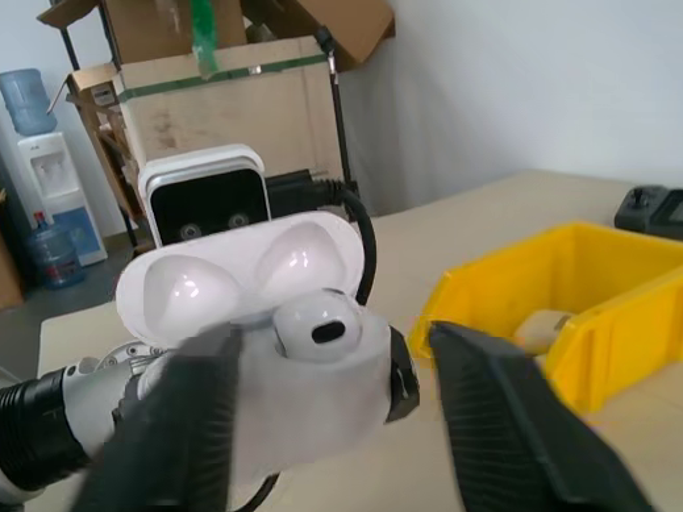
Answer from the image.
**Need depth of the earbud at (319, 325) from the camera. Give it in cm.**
10.5 cm

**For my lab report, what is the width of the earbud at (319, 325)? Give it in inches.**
0.7 in

